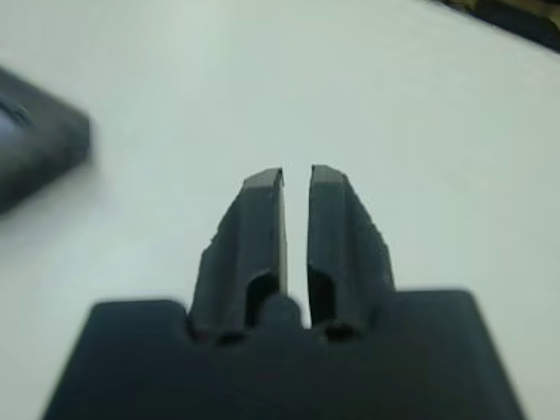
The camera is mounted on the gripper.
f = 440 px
The estimated depth of pixel (x=381, y=77) from the camera is forty centimetres.
The z-distance from the camera to pixel (x=20, y=230) is nineteen centimetres.
The distance separating pixel (x=40, y=385) and pixel (x=548, y=79) is roughly fifty-nine centimetres.
